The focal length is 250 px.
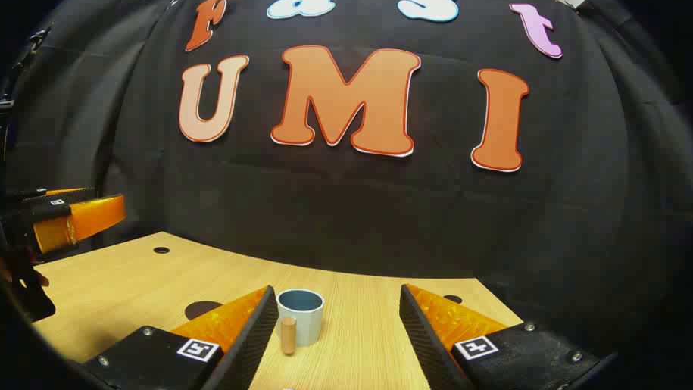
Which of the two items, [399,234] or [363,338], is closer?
[363,338]

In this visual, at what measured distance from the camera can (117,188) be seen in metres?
0.69

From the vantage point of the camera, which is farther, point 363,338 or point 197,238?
point 197,238

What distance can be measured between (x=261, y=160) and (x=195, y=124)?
10.94 inches

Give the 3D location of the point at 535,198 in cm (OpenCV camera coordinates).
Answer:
(51.0, 0.6, 53.1)

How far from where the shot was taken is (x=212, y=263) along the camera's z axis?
0.56 m

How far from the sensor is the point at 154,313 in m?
0.29

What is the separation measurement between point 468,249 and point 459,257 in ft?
0.11

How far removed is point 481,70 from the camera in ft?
1.60

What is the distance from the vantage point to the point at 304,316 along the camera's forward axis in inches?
11.96

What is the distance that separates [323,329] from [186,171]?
64.4cm

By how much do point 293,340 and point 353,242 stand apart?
36.2 centimetres

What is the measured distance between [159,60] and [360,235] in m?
1.01

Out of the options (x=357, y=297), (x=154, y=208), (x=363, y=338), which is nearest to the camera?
(x=363, y=338)

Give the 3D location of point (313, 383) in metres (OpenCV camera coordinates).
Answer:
(-0.037, 0.278, 0.232)

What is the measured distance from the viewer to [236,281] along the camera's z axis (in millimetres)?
500

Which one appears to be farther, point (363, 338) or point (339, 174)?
point (339, 174)

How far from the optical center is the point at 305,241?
638mm

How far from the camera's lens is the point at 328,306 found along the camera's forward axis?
46.4 cm

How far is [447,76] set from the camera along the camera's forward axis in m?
0.51

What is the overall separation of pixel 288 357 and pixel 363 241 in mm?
382

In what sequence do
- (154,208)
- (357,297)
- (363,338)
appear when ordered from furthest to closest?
(154,208) → (357,297) → (363,338)

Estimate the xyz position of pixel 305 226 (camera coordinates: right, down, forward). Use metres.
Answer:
(-0.104, 0.089, 0.629)
